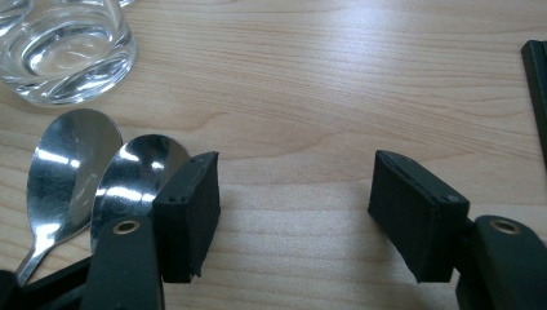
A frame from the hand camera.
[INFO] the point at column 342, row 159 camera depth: 118 mm.
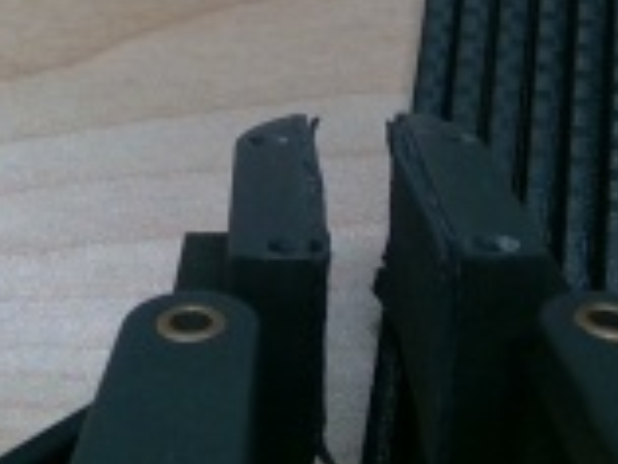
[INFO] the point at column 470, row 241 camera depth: 76 mm.
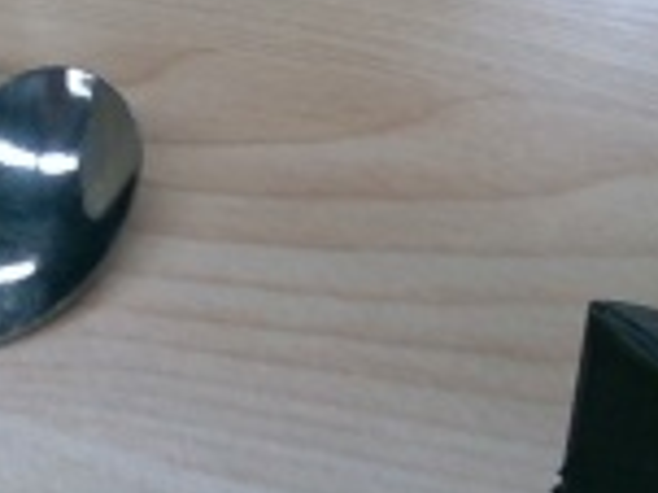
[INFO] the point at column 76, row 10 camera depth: 199 mm.
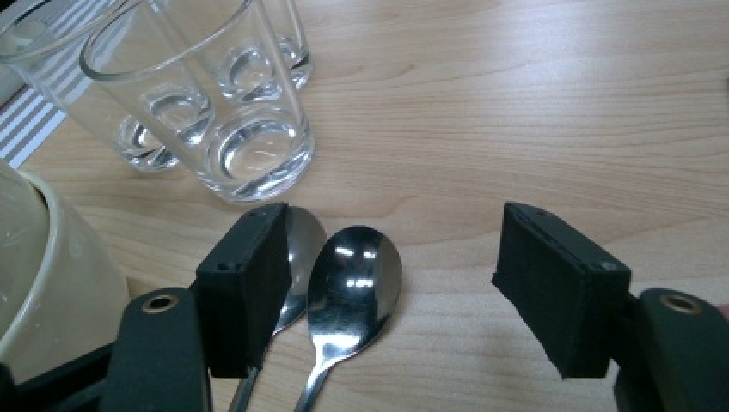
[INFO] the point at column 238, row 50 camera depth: 134 mm.
